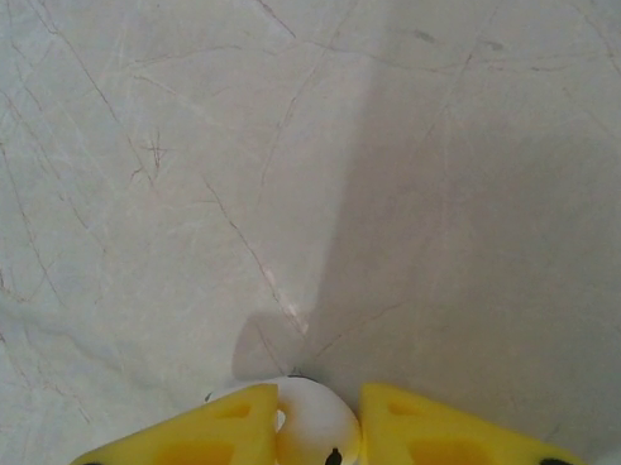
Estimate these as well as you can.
Prompt: The spot at (498, 345) is how far from the camera? Tell me briefly.
Response: Depth: 8.5 cm.

Prompt: The spot at (607, 126) is how far from the camera? Tell me briefly.
Response: Depth: 7.7 cm.

Prompt: The spot at (472, 293) is how far from the camera? Tell me briefly.
Response: Depth: 8.6 cm.

Prompt: The spot at (550, 29) is how far from the camera? Tell me briefly.
Response: Depth: 7.9 cm.

